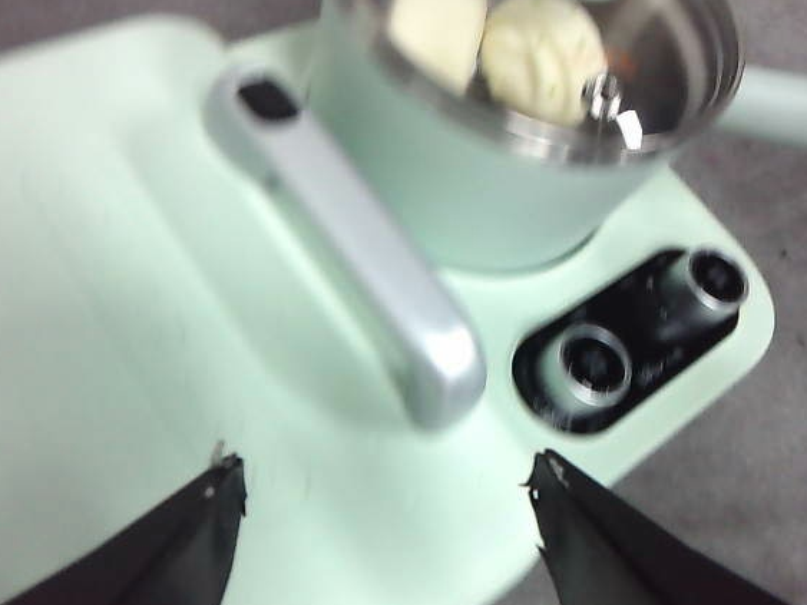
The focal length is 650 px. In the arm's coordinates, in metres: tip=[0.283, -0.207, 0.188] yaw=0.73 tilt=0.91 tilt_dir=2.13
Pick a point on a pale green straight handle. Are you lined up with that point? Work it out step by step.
Pale green straight handle: at (783, 108)
Going straight down, the gripper lands at: (341, 529)
Gap right in the image ≈ 0.188 m
Gap up in the image ≈ 0.183 m
Image right, in the arm's axes = (cos(yaw), sin(yaw)) = (cos(0.73), sin(0.73)) = (0.745, 0.667)
Image up, in the arm's axes = (-sin(yaw), cos(yaw)) = (-0.667, 0.745)
Move = gap right * image right + gap up * image up = 0.188 * (0.745, 0.667) + 0.183 * (-0.667, 0.745) = (0.018, 0.262) m
New position = tip + move = (0.283, -0.207) + (0.018, 0.262) = (0.301, 0.055) m
Distance to move = sqrt(0.018^2 + 0.262^2) = 0.263 m
Lined up (within 0.02 m)? 0.263 >= 0.02, so no
